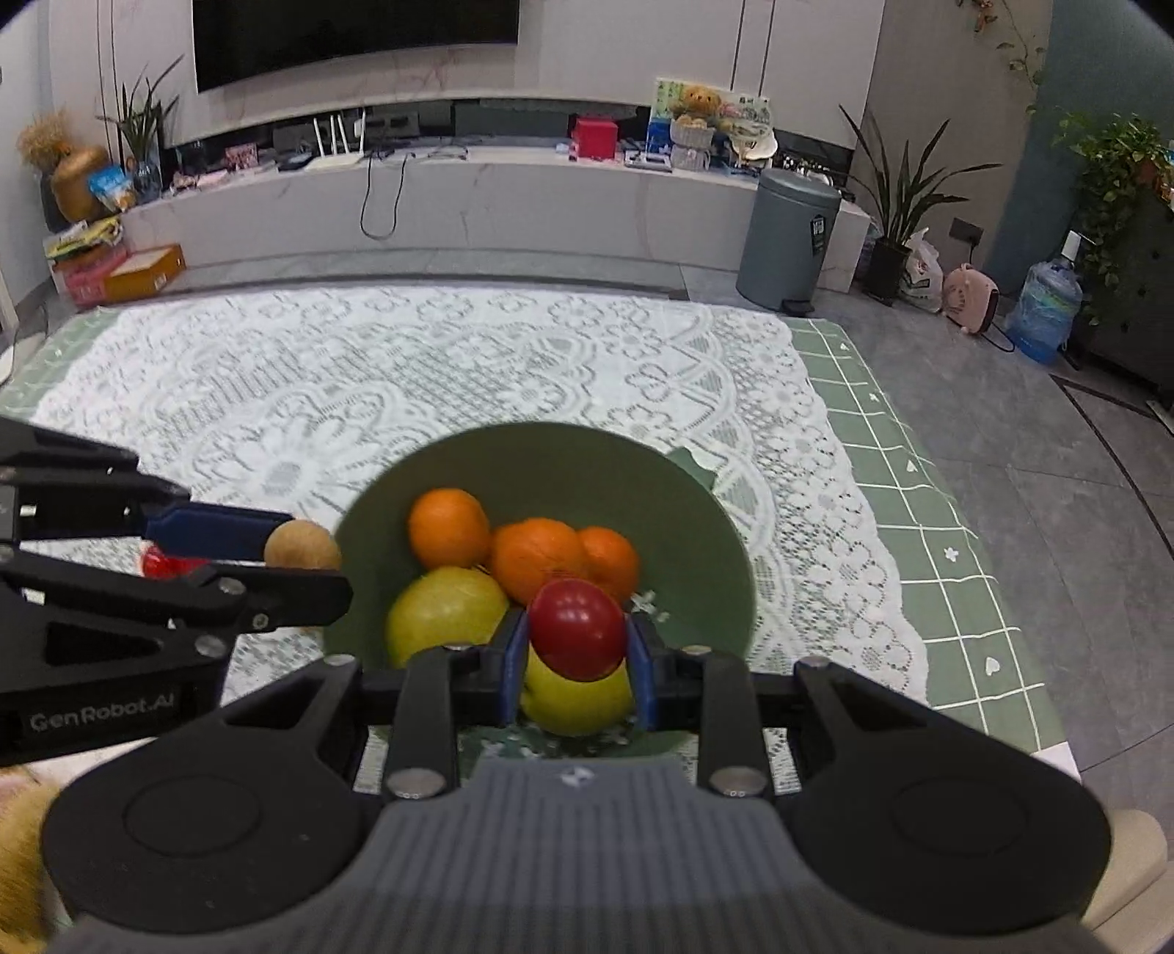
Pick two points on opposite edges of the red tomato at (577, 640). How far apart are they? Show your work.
Physical size ≈ 2.8 cm
Endpoints: (577, 579), (577, 680)
Apparent size = 680 - 579 = 101 px
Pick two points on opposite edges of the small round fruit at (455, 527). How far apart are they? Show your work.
Physical size ≈ 4.3 cm
Endpoints: (408, 529), (489, 526)
Apparent size = √((489 - 408)² + (529 - 526)²) = 81 px
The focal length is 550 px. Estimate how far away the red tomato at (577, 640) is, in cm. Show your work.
Distance = focal length · physical size / apparent size = 550 · 2.8 / 101 = 15.2 cm
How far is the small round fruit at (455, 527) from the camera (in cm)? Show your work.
Distance = focal length · physical size / apparent size = 550 · 4.3 / 81 = 29.2 cm
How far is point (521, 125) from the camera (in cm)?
160.7
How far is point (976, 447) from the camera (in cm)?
117.6
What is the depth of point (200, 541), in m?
0.143
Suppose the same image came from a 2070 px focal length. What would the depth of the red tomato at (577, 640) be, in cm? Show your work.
Distance = focal length · physical size / apparent size = 2070 · 2.8 / 101 = 57.4 cm
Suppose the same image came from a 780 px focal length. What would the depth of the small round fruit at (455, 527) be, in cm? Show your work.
Distance = focal length · physical size / apparent size = 780 · 4.3 / 81 = 41.4 cm
